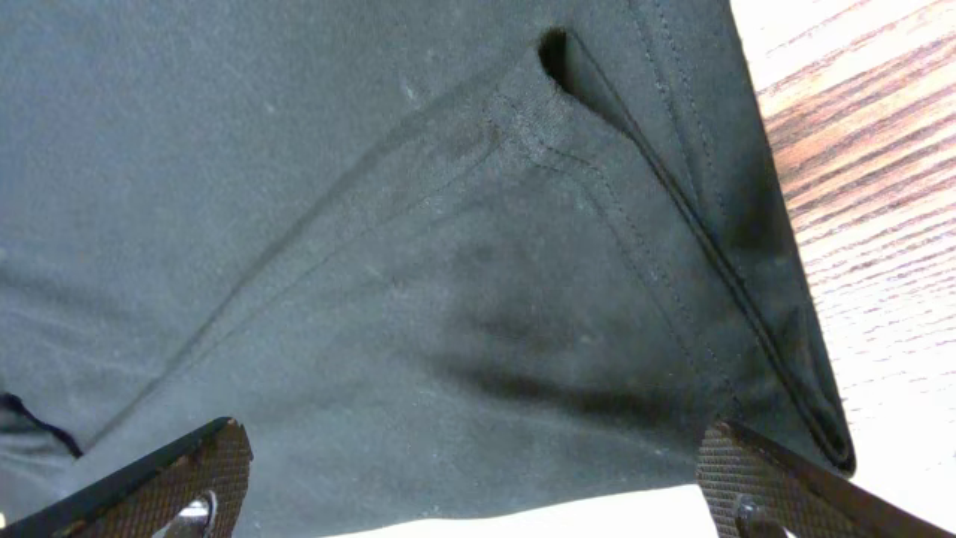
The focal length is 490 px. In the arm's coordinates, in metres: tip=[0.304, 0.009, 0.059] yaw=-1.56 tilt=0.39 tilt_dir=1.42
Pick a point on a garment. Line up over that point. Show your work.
Garment: at (396, 232)
Going straight down, the gripper lands at: (553, 308)
Gap right in the image ≈ -0.057 m
Gap up in the image ≈ 0.018 m
Image right, in the arm's axes = (cos(yaw), sin(yaw)) = (cos(-1.56), sin(-1.56)) = (0.011, -1.000)
Image up, in the arm's axes = (-sin(yaw), cos(yaw)) = (1.000, 0.011)
Move = gap right · image right + gap up · image up = -0.057 · (0.011, -1.000) + 0.018 · (1.000, 0.011) = (0.017, 0.057) m
Target = tip + move = (0.304, 0.009) + (0.017, 0.057) = (0.321, 0.066) m
Distance to move = √(0.017² + 0.057²) = 0.059 m
Lined up before the move (within 0.02 m)? 0.059 ≥ 0.02, so no
